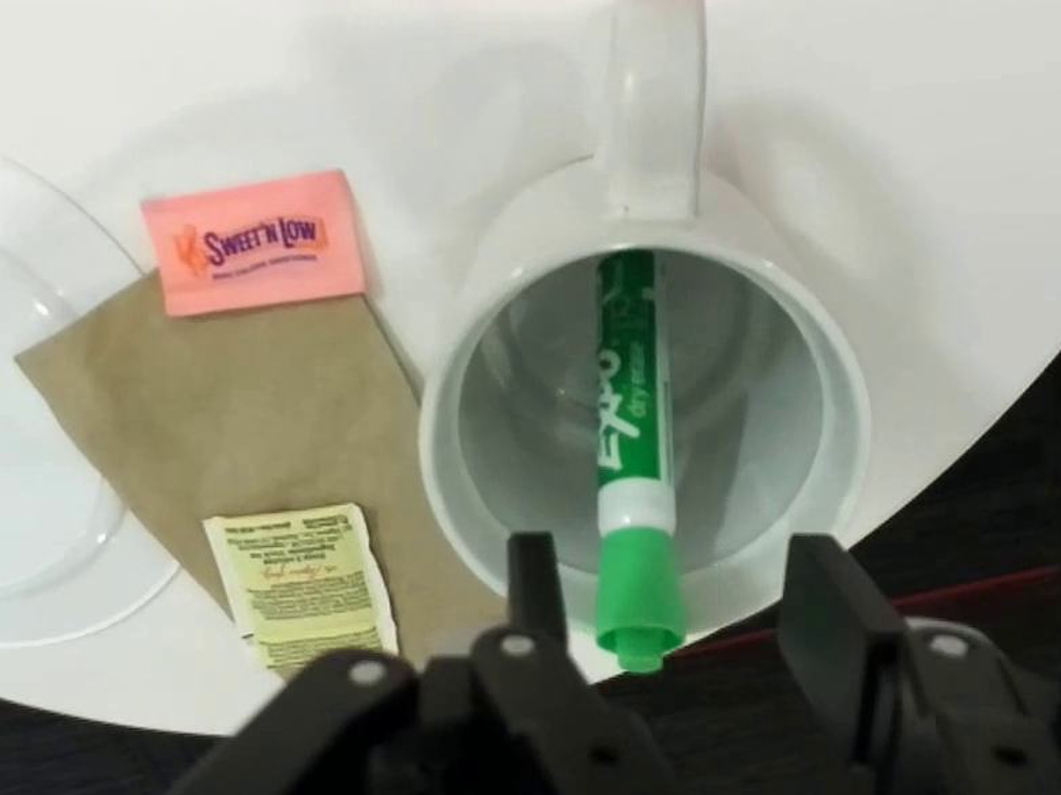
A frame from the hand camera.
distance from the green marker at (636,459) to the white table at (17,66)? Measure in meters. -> 0.203
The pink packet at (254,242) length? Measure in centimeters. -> 6.1
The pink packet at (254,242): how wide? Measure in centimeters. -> 3.5
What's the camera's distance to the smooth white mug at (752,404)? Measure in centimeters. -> 26.1
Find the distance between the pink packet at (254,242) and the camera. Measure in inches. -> 11.5
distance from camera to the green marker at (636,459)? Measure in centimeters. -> 21.9
